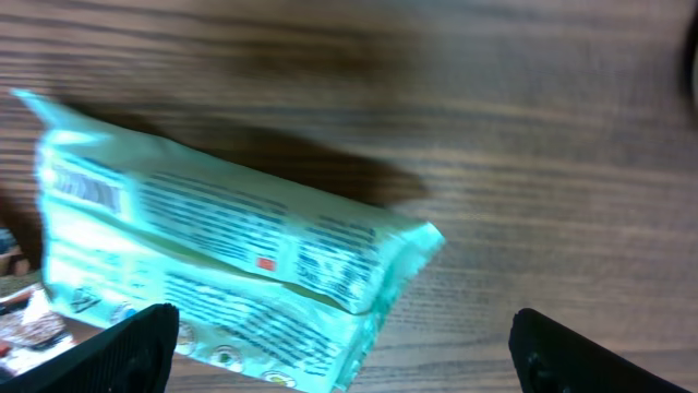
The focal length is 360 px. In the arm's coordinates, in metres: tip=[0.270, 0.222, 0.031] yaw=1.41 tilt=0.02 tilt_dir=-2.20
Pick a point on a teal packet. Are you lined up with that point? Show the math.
Teal packet: at (281, 262)
Going straight down, the gripper lands at: (346, 297)
Gap right in the picture ≈ -0.020 m
Gap up in the picture ≈ 0.009 m
Picture right, in the arm's axes = (cos(yaw), sin(yaw)) = (cos(1.41), sin(1.41)) = (0.160, 0.987)
Picture up, in the arm's axes = (-sin(yaw), cos(yaw)) = (-0.987, 0.160)
Move = gap right · picture right + gap up · picture up = -0.020 · (0.160, 0.987) + 0.009 · (-0.987, 0.160) = (-0.012, -0.018) m
New position = tip + move = (0.270, 0.222) + (-0.012, -0.018) = (0.258, 0.204) m
Distance to move = √((-0.012)² + (-0.018)²) = 0.022 m
Lined up (within 0.02 m)? 0.022 ≥ 0.02, so no
